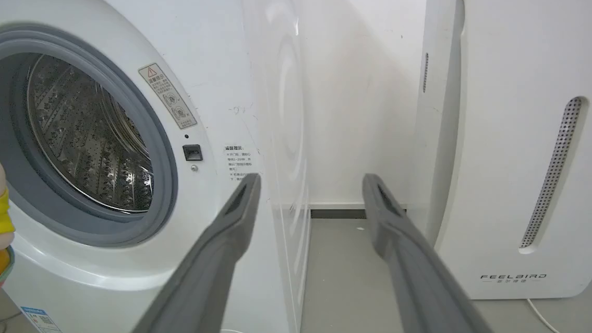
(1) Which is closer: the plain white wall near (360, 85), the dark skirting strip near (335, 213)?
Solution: the plain white wall
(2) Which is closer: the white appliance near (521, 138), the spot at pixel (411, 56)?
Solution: the white appliance near (521, 138)
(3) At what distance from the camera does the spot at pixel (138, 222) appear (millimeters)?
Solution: 414 mm
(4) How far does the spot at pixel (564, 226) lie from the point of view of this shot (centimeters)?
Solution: 46.4 cm
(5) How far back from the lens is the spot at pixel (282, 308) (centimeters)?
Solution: 42.6 cm
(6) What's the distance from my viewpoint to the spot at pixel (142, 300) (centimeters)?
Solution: 45.9 cm
